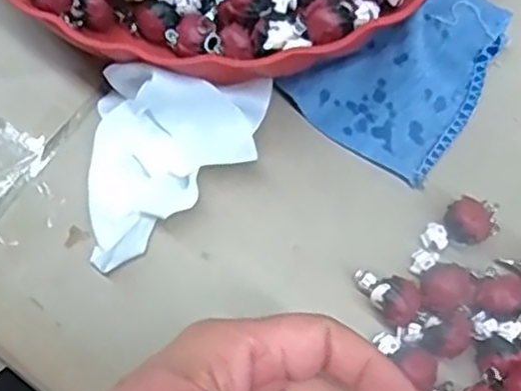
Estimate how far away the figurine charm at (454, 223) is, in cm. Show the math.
Edges: (426, 226), (497, 226)
Actual size ≈ 3.0 cm
Size in the image = 497 - 426 = 71 px
Focal length ≈ 680 px
Distance from the camera = focal length · actual size / size in the image = 680 · 3.0 / 71 = 28.7 cm
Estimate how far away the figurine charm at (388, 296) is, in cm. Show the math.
Edges: (357, 287), (419, 287)
Actual size ≈ 2.6 cm
Size in the image = 419 - 357 = 62 px
Distance from the camera = focal length · actual size / size in the image = 680 · 2.6 / 62 = 28.5 cm
